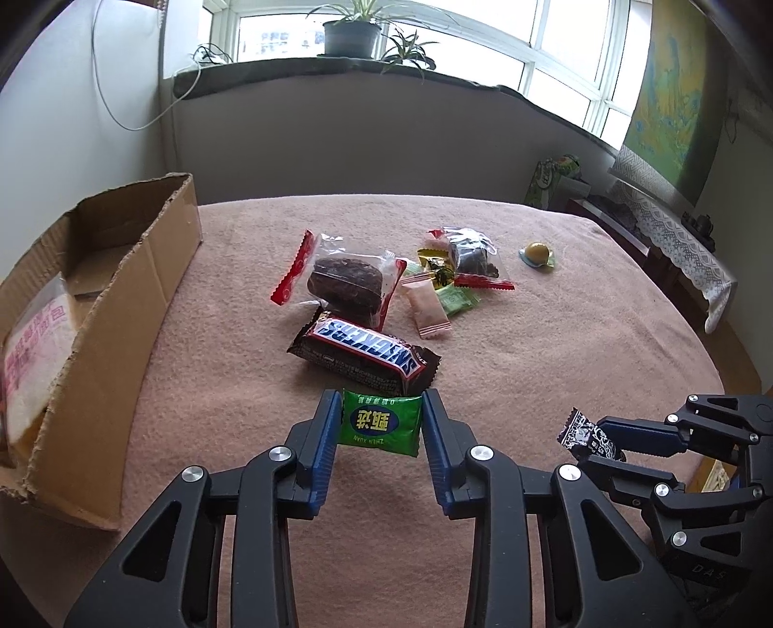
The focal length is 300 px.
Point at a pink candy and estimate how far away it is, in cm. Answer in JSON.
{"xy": [427, 312], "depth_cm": 19.2}
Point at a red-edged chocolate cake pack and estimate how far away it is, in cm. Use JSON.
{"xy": [345, 283], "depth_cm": 16.8}
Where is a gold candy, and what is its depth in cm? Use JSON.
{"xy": [435, 264], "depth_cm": 22.5}
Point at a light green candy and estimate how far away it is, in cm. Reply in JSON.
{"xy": [456, 300], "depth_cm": 20.8}
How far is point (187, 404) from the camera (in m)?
0.13
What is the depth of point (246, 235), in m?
0.24
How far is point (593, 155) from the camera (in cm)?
79.6
